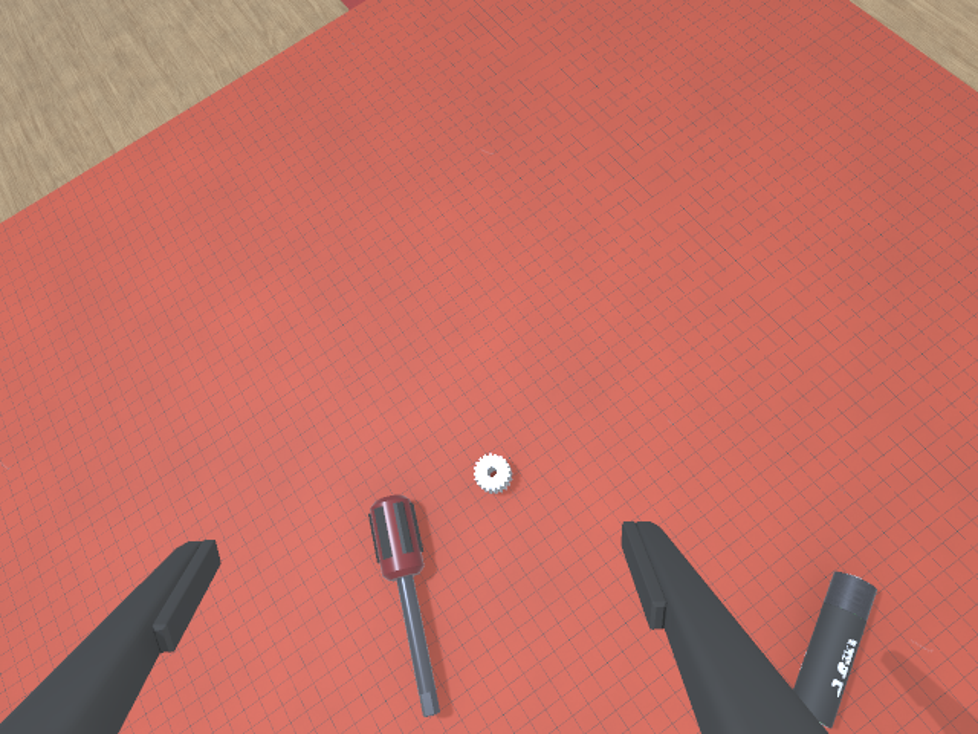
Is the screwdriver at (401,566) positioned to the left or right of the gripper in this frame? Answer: left
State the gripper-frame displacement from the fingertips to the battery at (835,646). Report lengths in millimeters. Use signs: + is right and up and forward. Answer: [168, -158, 120]
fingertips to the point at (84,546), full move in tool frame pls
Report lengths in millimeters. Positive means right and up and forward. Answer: [-215, -172, 216]
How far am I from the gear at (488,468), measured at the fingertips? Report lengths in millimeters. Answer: 234
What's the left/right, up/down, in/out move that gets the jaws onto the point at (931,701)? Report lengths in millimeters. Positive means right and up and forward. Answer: [213, -183, 112]
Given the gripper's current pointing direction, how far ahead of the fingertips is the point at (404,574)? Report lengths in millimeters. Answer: 166
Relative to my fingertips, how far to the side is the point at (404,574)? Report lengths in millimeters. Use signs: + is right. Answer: -26
